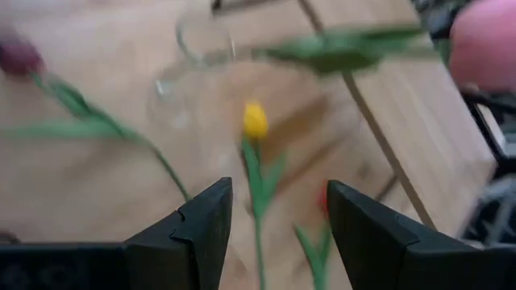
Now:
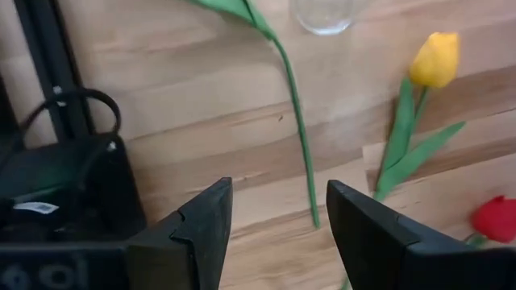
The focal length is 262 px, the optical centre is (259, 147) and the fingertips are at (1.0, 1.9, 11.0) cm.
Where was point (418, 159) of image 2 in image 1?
[270, 183]
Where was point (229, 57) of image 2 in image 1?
[110, 162]
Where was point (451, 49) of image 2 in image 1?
[259, 111]
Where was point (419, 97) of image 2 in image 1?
[255, 146]
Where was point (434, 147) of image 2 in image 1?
[278, 172]
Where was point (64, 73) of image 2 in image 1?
out of view
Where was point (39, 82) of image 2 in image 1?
out of view
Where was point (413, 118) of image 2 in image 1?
[257, 159]
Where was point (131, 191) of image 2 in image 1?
out of view
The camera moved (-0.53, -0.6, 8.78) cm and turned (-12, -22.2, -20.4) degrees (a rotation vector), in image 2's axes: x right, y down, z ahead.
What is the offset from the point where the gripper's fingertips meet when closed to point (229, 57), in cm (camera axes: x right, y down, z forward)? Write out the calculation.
In image 1: (110, 162)
Lens distortion: small
Without the rotation = (110, 162) rotated by (12, 22.2, 20.4) degrees = (234, 78)
Parallax in y = 78 − 57 = 21 px
Pixels from centre = 78 − 147 = -69 px
Depth = (focal length × move down − pixels from centre × move ahead) ÷ parallax = (262 × (-0.6) − (-69) × 8.78) ÷ 21 = (-157.2 − (-605.82)) ÷ 21 = 448.62 ÷ 21 = 21.4 cm
Right of the camera = (x − centre x) × depth ÷ focal length = (229 − 259) × 21.4 ÷ 262 = -2.5 cm
Down from the camera = (y − centre y) × depth ÷ focal length = (57 − 147) × 21.4 ÷ 262 = -7.4 cm
Offset = (right, down, depth) − fingertips = (-2.5, -7.4, 21.4) − (1.0, 1.9, 11.0) = (-3.5, -9.3, 10.4) cm
Would the fingertips close on that exact spot? no
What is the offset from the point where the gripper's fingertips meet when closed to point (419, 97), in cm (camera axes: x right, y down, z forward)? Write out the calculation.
In image 1: (255, 146)
Lens distortion: small
Without the rotation = (255, 146) rotated by (12, 22.2, 20.4) degrees = (372, 107)
Parallax in x = 372 − 419 = -47 px
Pixels from centre = 372 − 259 = 113 px
Depth = (focal length × move right − pixels from centre × move ahead) ÷ parallax = (262 × (-0.53) − 113 × 8.78) ÷ (-47) = (-138.86 − 992.14) ÷ (-47) = -1131 ÷ (-47) = 24.1 cm
Right of the camera = (x − centre x) × depth ÷ focal length = (419 − 259) × 24.1 ÷ 262 = 14.7 cm
Down from the camera = (y − centre y) × depth ÷ focal length = (97 − 147) × 24.1 ÷ 262 = -4.6 cm
Offset = (right, down, depth) − fingertips = (14.7, -4.6, 24.1) − (1.0, 1.9, 11.0) = (13.7, -6.5, 13.1) cm
Would the fingertips close on that exact spot? no
